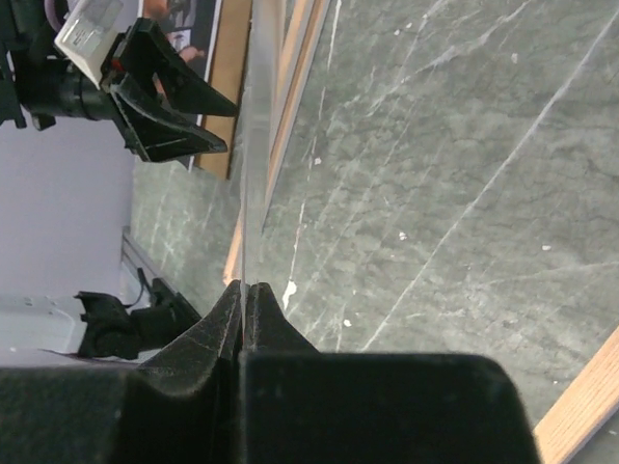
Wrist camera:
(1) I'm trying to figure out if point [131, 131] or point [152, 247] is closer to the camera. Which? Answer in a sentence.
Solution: Between point [131, 131] and point [152, 247], the one that comes first in depth is point [131, 131].
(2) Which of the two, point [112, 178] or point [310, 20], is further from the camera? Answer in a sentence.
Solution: Comparing point [310, 20] and point [112, 178], the more distant object is point [112, 178].
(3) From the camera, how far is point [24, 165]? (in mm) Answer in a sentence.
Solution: From the viewpoint of this photo, point [24, 165] is 710 millimeters away.
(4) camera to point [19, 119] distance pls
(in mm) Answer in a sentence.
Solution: Judging by eye, point [19, 119] is 408 millimeters from the camera.
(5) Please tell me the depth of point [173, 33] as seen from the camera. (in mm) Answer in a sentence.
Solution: From the lens, point [173, 33] is about 623 millimeters away.
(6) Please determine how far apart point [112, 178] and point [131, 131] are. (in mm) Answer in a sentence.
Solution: As the crow flies, point [112, 178] to point [131, 131] is 444 millimeters.
